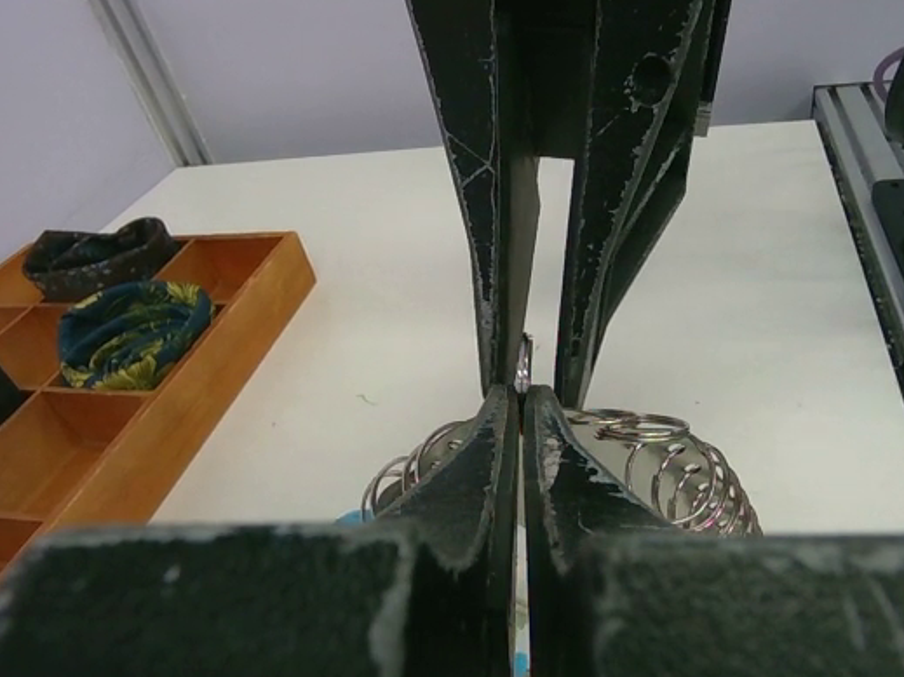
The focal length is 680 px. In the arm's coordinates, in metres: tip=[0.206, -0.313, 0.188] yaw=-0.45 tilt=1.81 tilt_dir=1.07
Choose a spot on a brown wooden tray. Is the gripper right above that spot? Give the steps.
Brown wooden tray: at (53, 475)
Spot straight below the gripper: below the image
Gap right in the image ~ -0.325 m
Gap up in the image ~ 0.161 m
Image right, in the arm's axes = (cos(yaw), sin(yaw)) = (cos(-0.45), sin(-0.45)) = (0.900, -0.435)
Image up, in the arm's axes = (-sin(yaw), cos(yaw)) = (0.435, 0.900)
Move = gap right * image right + gap up * image up = -0.325 * (0.900, -0.435) + 0.161 * (0.435, 0.900) = (-0.222, 0.286) m
New position = tip + move = (0.206, -0.313) + (-0.222, 0.286) = (-0.016, -0.027) m
Distance to move = sqrt((-0.222)**2 + 0.286**2) = 0.362 m
Lined up (within 0.02 m)? 0.362 >= 0.02, so no
